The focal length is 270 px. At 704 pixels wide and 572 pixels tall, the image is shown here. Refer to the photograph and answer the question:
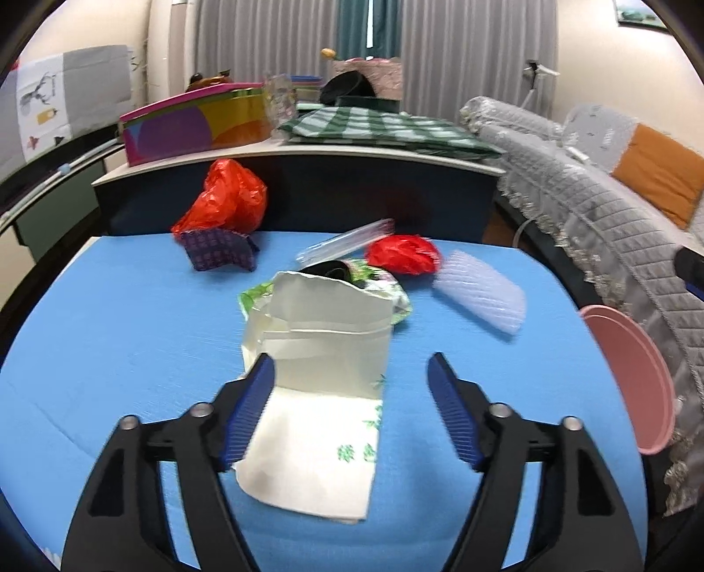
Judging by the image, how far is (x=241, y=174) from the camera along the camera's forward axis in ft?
0.77

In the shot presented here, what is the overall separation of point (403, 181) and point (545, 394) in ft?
0.80

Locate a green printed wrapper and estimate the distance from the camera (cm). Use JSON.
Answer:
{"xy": [396, 286], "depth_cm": 21.3}

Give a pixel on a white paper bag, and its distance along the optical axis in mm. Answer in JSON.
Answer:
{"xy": [321, 370], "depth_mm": 150}

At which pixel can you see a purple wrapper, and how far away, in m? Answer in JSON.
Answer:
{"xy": [218, 253], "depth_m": 0.251}

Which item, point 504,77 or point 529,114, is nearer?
point 529,114

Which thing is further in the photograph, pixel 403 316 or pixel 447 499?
pixel 403 316

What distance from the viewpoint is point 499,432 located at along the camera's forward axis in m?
0.06

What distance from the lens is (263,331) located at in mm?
153

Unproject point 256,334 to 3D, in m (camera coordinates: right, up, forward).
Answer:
(-0.058, -0.029, 0.156)

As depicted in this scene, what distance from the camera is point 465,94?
154.6cm

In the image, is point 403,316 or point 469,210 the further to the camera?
point 469,210

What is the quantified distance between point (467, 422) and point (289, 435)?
0.11m

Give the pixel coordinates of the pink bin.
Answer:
(629, 379)

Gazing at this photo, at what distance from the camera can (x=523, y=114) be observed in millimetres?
1184

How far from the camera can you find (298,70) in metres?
1.49

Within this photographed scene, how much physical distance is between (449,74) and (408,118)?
174.1 centimetres

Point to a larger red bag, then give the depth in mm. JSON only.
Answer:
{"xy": [229, 198], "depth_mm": 216}

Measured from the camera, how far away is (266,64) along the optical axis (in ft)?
4.72

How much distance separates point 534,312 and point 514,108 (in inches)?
67.24

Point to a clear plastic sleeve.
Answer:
[348,242]

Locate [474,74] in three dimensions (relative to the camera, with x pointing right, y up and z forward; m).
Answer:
(0.923, 1.613, 1.427)

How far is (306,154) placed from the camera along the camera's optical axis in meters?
0.26
